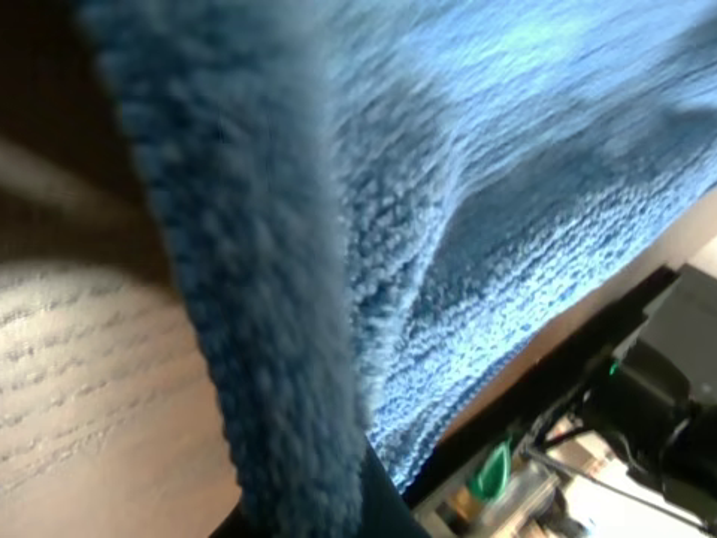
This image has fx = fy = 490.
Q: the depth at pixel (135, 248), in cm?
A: Approximately 8.2cm
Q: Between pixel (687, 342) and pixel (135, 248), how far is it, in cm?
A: Approximately 400.6cm
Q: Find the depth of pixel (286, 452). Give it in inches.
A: Approximately 2.9in
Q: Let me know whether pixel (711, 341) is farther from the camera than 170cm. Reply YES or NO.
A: YES
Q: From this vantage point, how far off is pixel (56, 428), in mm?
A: Approximately 93mm
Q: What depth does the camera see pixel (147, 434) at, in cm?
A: Approximately 11.4cm
